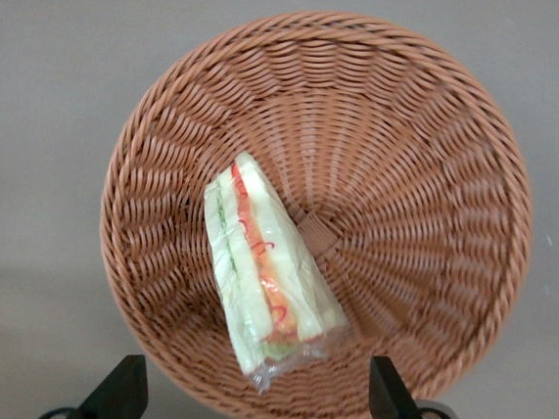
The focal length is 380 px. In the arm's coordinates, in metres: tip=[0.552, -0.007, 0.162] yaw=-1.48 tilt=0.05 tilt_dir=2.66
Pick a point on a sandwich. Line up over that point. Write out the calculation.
Sandwich: pixel (267, 269)
Spot straight below the gripper: (266, 330)
Gap right in the image ≈ -0.001 m
Gap up in the image ≈ 0.025 m
Image right, in the arm's axes = (cos(yaw), sin(yaw)) = (cos(-1.48), sin(-1.48)) = (0.091, -0.996)
Image up, in the arm's axes = (-sin(yaw), cos(yaw)) = (0.996, 0.091)
Move = gap right × image right + gap up × image up = -0.001 × (0.091, -0.996) + 0.025 × (0.996, 0.091) = (0.025, 0.003) m
Goal = tip + move = (0.552, -0.007) + (0.025, 0.003) = (0.577, -0.004) m
Distance to move = √(0.025² + 0.003²) = 0.025 m
Lined up before the move (within 0.02 m)? 0.025 ≥ 0.02, so no
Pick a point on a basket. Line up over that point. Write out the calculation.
Basket: pixel (413, 196)
Spot straight below the gripper: (266, 330)
Gap right in the image ≈ 0.104 m
Gap up in the image ≈ 0.056 m
Image right, in the arm's axes = (cos(yaw), sin(yaw)) = (cos(-1.48), sin(-1.48)) = (0.091, -0.996)
Image up, in the arm's axes = (-sin(yaw), cos(yaw)) = (0.996, 0.091)
Move = gap right × image right + gap up × image up = 0.104 × (0.091, -0.996) + 0.056 × (0.996, 0.091) = (0.065, -0.098) m
Goal = tip + move = (0.552, -0.007) + (0.065, -0.098) = (0.617, -0.105) m
Distance to move = √(0.065² + (-0.098)²) = 0.118 m
Lined up before the move (within 0.02 m)? 0.118 ≥ 0.02, so no
